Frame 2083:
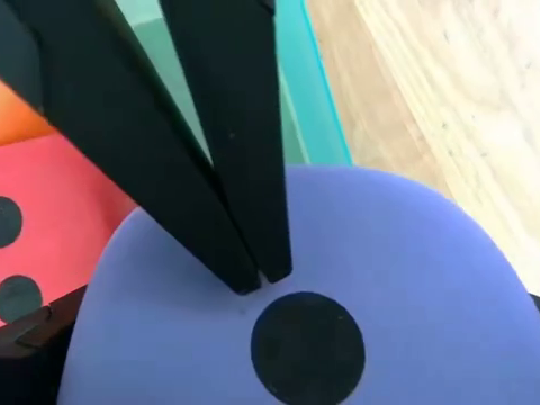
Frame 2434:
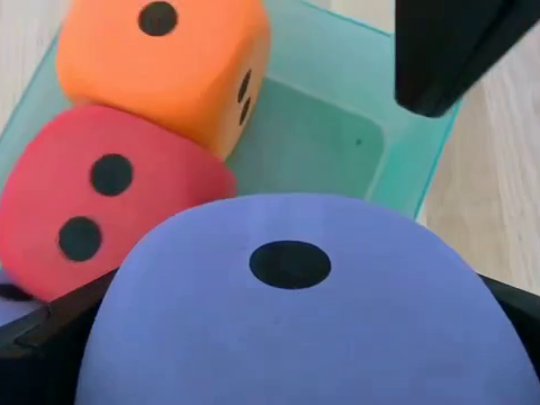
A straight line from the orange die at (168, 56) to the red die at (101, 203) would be 7 centimeters long.
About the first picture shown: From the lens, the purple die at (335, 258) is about 7 centimeters away.
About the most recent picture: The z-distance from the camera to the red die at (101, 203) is 14 centimeters.
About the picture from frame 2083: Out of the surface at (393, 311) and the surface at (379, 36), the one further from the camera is the surface at (379, 36).
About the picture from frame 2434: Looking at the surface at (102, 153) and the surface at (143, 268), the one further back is the surface at (102, 153).
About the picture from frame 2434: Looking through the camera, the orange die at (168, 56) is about 15 centimeters away.
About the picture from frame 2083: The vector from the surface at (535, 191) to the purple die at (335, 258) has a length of 18 centimeters.
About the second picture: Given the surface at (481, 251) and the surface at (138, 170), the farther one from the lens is the surface at (481, 251).
